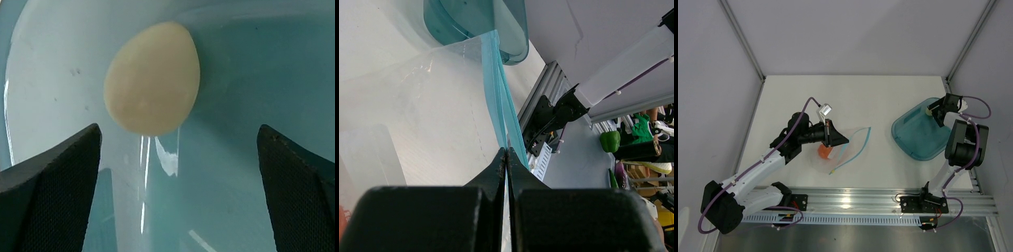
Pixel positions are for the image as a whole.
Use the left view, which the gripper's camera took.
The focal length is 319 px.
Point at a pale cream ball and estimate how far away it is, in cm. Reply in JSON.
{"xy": [152, 78], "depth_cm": 17.1}
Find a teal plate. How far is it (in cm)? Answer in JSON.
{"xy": [321, 81], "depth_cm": 15.7}
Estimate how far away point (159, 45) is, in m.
0.168
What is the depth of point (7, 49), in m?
0.258
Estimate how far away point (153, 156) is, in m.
0.210
